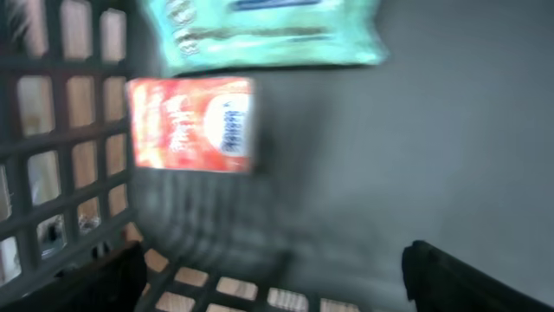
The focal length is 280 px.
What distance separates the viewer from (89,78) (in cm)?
14.8

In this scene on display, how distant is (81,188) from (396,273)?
209 millimetres

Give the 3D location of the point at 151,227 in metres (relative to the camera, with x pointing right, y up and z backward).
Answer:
(-0.094, -0.053, -0.209)

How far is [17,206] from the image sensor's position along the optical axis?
127 mm

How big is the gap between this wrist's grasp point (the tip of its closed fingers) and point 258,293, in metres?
0.116

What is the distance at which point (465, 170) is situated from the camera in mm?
173

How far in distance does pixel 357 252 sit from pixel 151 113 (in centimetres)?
16.4

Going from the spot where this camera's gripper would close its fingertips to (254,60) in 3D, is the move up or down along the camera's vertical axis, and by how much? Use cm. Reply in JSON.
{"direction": "up", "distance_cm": 8.7}

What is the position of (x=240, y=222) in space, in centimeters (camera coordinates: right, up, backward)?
(-2.7, -4.8, -20.5)

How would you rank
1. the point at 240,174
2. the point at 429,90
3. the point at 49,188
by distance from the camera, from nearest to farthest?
the point at 49,188, the point at 429,90, the point at 240,174

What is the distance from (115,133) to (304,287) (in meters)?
0.164

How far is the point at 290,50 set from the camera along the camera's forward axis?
0.487 ft

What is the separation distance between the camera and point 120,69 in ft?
0.548

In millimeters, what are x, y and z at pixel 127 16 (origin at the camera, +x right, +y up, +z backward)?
(-87, 81, -162)

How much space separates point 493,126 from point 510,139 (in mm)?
13

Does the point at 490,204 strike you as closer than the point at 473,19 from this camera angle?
No

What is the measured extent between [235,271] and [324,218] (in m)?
0.076

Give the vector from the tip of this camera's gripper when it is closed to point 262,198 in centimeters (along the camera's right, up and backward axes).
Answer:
(-1.0, 0.4, -10.3)

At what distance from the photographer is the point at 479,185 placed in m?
0.175

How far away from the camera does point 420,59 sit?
15.9cm

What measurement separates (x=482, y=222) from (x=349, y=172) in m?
0.092

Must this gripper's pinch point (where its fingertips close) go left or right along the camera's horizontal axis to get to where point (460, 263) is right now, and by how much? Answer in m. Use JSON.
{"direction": "right", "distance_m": 0.050}

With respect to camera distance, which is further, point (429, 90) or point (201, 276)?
point (201, 276)

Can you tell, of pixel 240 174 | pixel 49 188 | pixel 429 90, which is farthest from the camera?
pixel 240 174

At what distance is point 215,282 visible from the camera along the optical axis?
0.196 metres

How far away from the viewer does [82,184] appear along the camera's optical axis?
0.158 metres
